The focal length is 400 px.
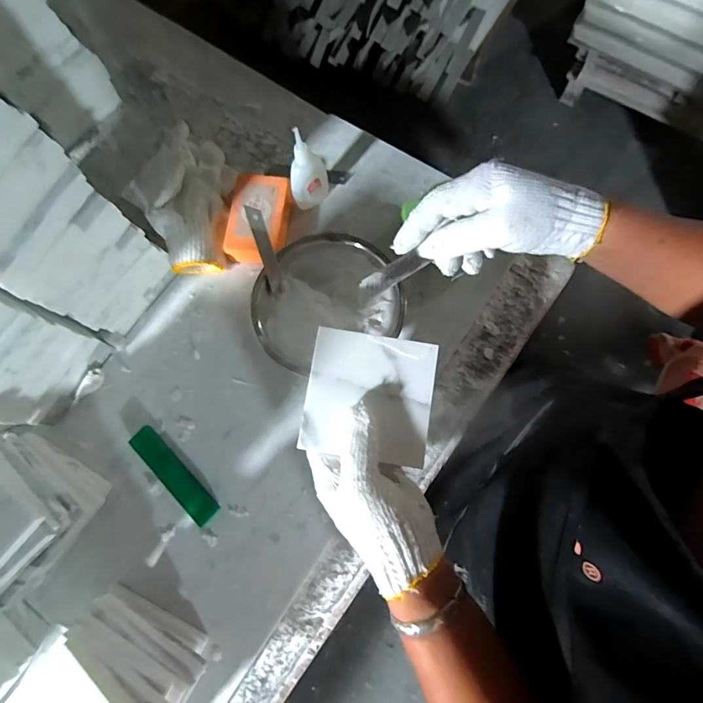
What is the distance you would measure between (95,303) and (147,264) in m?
0.06

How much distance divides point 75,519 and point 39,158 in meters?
0.29

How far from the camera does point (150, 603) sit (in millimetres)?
364

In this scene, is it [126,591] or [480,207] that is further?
[126,591]

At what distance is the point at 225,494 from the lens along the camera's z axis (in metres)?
0.39

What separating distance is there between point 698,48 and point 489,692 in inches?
61.65

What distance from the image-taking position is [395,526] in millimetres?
278

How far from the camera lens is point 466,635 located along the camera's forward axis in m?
0.28

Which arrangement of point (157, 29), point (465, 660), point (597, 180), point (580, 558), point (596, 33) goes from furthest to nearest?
point (597, 180)
point (596, 33)
point (157, 29)
point (465, 660)
point (580, 558)

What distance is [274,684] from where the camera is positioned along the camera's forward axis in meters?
0.36

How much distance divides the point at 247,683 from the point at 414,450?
0.883ft

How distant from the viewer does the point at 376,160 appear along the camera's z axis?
0.47 m

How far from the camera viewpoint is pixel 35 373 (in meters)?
0.36

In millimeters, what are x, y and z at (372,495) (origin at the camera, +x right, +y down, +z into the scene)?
(15, 101, 279)

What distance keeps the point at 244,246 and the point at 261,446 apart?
0.682 feet

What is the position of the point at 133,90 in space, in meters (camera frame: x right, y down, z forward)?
(-0.289, -0.347, 0.525)

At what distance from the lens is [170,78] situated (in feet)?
1.74

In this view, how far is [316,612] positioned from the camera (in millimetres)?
372

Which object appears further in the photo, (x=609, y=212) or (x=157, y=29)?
(x=157, y=29)

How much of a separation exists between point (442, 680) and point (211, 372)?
1.070 feet

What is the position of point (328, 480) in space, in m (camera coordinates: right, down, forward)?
(-0.018, 0.100, 0.305)

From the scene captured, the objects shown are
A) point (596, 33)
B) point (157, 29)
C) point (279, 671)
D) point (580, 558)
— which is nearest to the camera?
point (580, 558)
